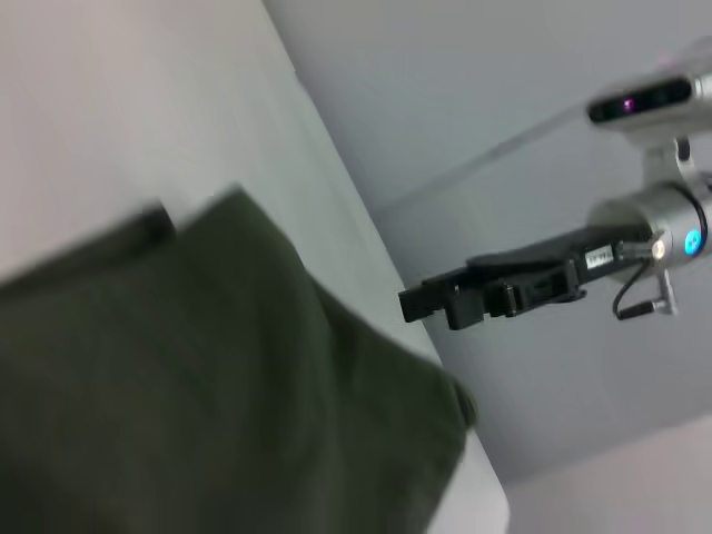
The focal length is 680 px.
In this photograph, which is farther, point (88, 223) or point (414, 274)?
point (414, 274)

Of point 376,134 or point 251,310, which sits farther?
point 376,134

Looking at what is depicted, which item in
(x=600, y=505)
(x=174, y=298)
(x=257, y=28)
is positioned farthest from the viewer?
(x=600, y=505)

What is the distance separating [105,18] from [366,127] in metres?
0.419

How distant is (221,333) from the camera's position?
32.3 cm

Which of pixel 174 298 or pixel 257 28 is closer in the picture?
pixel 174 298

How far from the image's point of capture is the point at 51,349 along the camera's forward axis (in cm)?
23.7

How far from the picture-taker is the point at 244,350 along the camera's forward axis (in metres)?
0.327

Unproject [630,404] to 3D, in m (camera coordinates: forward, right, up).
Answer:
(0.776, 0.319, -0.151)

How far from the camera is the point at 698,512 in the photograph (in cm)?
90.1

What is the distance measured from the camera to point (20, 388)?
21.7 cm

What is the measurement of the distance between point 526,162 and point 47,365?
0.642 metres

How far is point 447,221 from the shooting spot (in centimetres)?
80.9

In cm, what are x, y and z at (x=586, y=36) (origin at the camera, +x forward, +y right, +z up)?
(74.1, 25.8, 25.5)

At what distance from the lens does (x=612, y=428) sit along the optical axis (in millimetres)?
785

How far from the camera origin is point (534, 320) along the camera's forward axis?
0.793m

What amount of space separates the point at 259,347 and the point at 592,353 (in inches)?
21.73

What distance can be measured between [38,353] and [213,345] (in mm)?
94

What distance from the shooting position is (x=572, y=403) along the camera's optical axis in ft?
2.603

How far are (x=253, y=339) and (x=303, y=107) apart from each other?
18.96 inches

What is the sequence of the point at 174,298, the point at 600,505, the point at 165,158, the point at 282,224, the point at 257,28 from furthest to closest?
the point at 600,505, the point at 257,28, the point at 282,224, the point at 165,158, the point at 174,298

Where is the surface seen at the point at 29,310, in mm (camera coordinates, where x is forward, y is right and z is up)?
(239, -111, -14)

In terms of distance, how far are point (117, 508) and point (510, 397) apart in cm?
65.4
